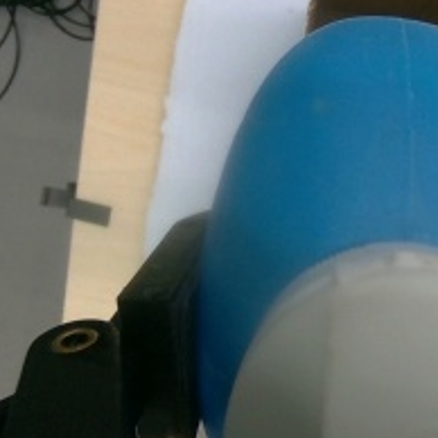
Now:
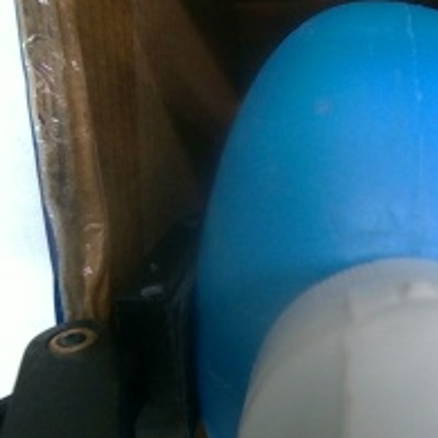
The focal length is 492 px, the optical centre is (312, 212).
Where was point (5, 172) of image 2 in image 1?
[181, 168]
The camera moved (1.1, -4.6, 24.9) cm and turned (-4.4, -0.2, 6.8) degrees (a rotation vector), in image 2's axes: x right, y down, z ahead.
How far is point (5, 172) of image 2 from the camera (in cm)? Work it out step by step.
Match in image 1: (181, 168)
Lens distortion: small
Corrected for the turn = (181, 168) rotated by (4.4, 0.2, -6.8) degrees = (175, 146)
Parallax in x = 175 - 5 = 170 px
Pixels from centre = 175 - 312 = -137 px
Depth = (focal length * move right - pixels from centre * move ahead) / parallax = (492 * 1.1 - (-137) * 24.9) / 170 = (541.2 - (-3411.3)) / 170 = 3952.5 / 170 = 23.2 cm
